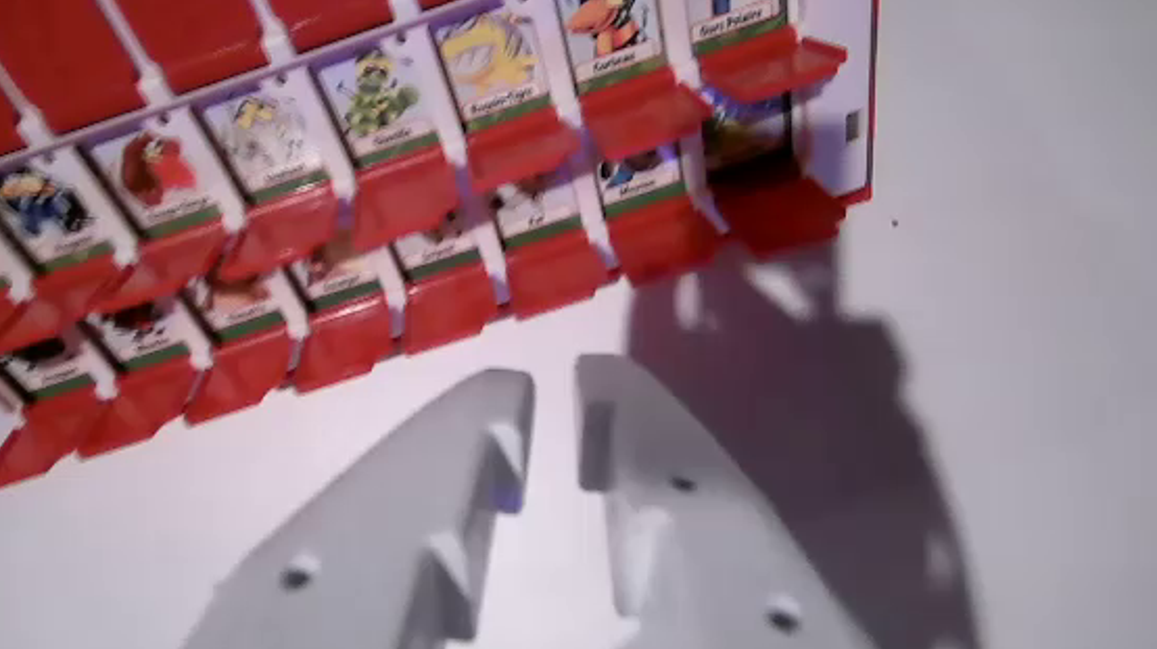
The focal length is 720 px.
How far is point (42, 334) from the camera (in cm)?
17.6
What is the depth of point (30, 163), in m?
0.186
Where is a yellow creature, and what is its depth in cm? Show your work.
Pixel: (485, 53)
Edges: (452, 73), (523, 38)
Apparent span = √((523 - 452)² + (73 - 38)²) = 79 px
True span ≈ 2.0 cm
Distance = focal length × true span / apparent span = 720 × 2.0 / 79 = 18.2 cm
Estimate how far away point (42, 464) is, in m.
0.218
